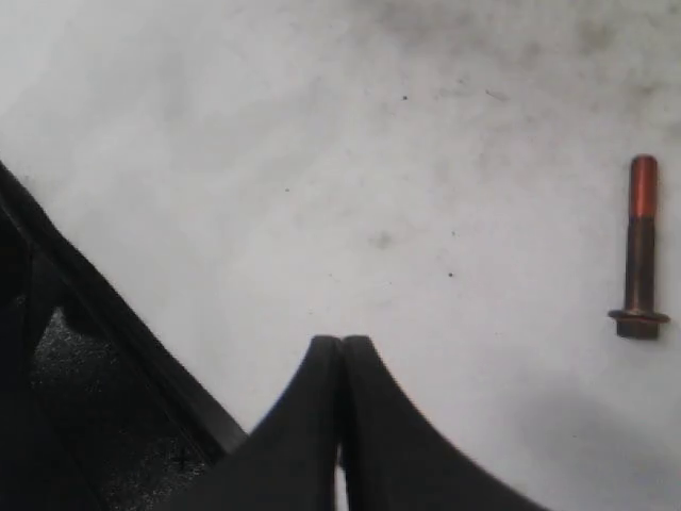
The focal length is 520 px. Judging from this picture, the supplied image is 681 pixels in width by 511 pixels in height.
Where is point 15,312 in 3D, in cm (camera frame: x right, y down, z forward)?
(-21.4, 5.2, 34.3)

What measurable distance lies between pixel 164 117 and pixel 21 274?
142 millimetres

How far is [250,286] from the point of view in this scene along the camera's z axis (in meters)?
0.282

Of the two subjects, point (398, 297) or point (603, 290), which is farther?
point (398, 297)

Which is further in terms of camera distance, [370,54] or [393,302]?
[370,54]

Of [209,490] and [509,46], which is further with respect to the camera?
[509,46]

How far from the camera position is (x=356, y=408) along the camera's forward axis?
87 mm

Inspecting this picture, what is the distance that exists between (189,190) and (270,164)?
56 millimetres

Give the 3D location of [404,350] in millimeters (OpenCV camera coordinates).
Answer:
(29, 55, 241)

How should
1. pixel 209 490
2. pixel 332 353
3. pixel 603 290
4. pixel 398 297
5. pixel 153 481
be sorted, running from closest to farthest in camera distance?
1. pixel 209 490
2. pixel 332 353
3. pixel 603 290
4. pixel 398 297
5. pixel 153 481

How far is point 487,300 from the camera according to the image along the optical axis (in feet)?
0.756

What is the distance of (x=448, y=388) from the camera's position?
230mm

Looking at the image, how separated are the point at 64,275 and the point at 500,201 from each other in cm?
26.9

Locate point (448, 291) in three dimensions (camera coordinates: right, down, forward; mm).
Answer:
(49, 27, 238)

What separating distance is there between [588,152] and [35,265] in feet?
1.095

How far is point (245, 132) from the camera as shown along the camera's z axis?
12.03 inches

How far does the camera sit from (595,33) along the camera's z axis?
23.7 cm

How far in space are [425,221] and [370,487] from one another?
19.2 centimetres

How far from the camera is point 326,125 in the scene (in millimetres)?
284

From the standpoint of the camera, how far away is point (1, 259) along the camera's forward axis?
0.356m

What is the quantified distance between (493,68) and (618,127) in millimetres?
63

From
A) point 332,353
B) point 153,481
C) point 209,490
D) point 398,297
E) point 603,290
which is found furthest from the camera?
point 153,481

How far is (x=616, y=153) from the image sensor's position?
22.2 centimetres
